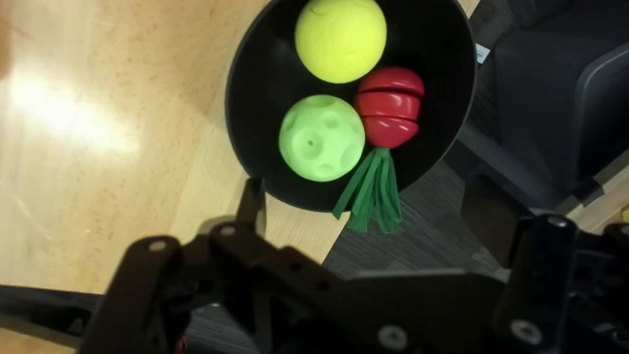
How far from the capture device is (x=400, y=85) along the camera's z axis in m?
0.257

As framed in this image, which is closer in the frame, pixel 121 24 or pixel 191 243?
pixel 191 243

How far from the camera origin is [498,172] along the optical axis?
42.44 inches

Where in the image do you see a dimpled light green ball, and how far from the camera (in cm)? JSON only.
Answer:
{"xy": [322, 139], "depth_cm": 24.2}

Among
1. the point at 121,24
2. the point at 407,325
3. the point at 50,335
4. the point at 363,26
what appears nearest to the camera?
the point at 407,325

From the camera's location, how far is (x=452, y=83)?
10.44 inches

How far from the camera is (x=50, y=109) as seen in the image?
25.3 centimetres

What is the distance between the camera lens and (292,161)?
0.838 feet

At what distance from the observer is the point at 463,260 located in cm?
189.0

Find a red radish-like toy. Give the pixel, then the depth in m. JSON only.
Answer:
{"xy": [388, 106], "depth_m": 0.258}

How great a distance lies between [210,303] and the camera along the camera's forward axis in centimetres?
11.6

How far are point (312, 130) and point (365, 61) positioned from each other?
0.055 m

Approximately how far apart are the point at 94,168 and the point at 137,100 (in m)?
0.069

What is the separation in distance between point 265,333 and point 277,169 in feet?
0.603

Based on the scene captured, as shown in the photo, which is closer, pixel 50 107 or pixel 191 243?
pixel 191 243

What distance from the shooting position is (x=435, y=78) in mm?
275

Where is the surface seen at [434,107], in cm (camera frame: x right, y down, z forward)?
(9.3, -5.6, 28.3)

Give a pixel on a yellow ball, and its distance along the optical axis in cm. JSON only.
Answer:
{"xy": [341, 41], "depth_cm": 21.7}

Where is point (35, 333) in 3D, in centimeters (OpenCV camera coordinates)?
(-42.8, 23.6, 55.1)

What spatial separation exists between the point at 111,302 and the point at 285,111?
22.5 centimetres
